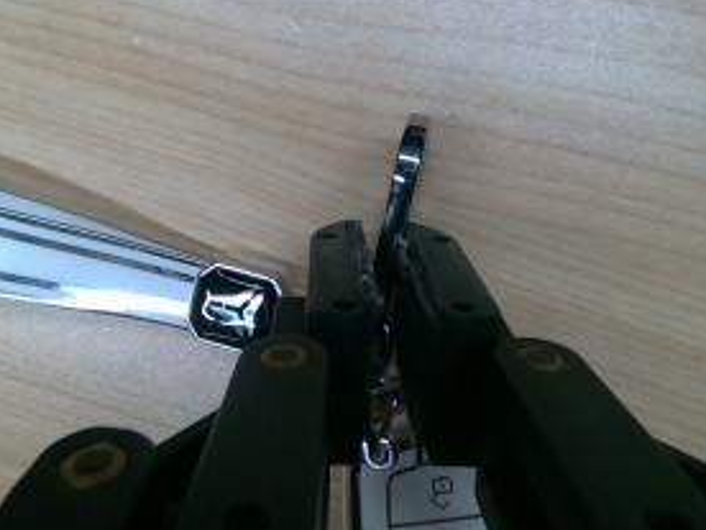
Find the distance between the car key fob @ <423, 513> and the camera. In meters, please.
It's 0.091 meters away.

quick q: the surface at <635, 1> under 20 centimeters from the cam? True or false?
true

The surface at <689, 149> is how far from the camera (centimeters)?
Somewhere near 11.1 centimeters.

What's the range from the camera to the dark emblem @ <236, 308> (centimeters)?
Looks like 10.6 centimeters.

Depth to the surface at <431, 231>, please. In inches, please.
4.2 inches, roughly.

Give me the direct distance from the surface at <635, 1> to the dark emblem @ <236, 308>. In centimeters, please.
My estimate is 9.7 centimeters.

